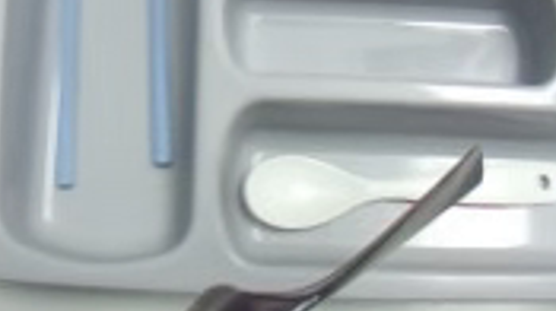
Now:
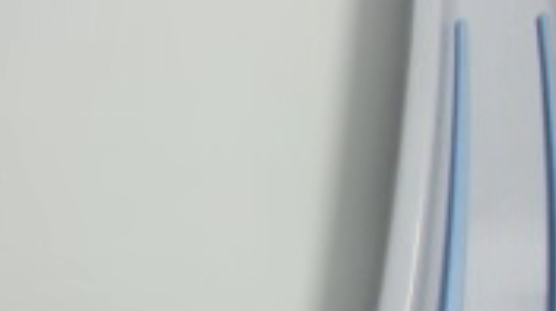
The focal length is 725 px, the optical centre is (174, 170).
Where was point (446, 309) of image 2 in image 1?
[62, 39]
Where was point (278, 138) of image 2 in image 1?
out of view
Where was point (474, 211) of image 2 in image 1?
out of view
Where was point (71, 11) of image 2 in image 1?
out of view
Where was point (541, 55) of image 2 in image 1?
out of view
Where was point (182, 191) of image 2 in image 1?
out of view
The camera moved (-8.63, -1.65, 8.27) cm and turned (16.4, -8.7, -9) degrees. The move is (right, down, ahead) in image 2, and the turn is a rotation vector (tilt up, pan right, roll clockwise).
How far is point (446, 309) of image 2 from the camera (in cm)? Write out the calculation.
Same point in image 1: (62, 39)
Lens distortion: too large to triangulate
Estimated depth ≈ 22.0 cm
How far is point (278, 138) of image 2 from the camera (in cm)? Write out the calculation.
Same point in image 1: out of view, so can't triangulate
Estimated depth ≈ 26.6 cm
